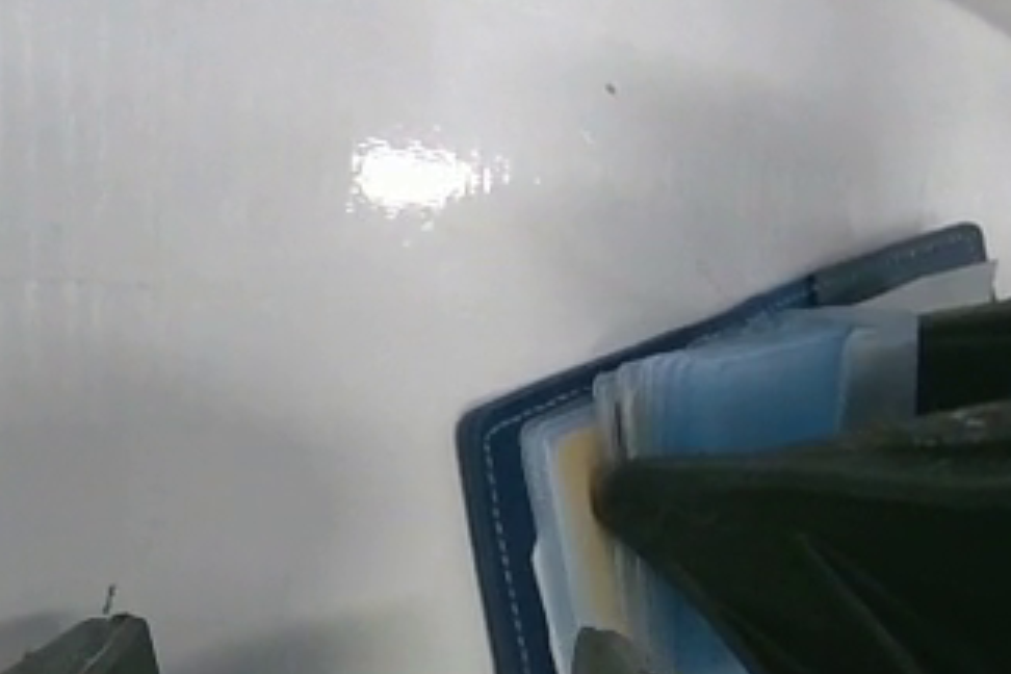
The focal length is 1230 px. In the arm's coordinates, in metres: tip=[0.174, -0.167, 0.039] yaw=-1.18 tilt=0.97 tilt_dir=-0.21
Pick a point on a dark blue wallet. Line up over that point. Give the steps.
Dark blue wallet: at (491, 432)
Where the gripper would land: (219, 595)
Gap right in the image ≈ 0.051 m
Gap up in the image ≈ 0.021 m
Image right, in the arm's axes = (cos(yaw), sin(yaw)) = (cos(-1.18), sin(-1.18)) = (0.381, -0.925)
Image up, in the arm's axes = (-sin(yaw), cos(yaw)) = (0.925, 0.381)
Move = gap right × image right + gap up × image up = 0.051 × (0.381, -0.925) + 0.021 × (0.925, 0.381) = (0.039, -0.039) m
Goal = tip + move = (0.174, -0.167) + (0.039, -0.039) = (0.213, -0.206) m
Distance to move = √(0.039² + (-0.039)²) = 0.055 m
Lined up before moving (within 0.02 m)? 0.055 ≥ 0.02, so no
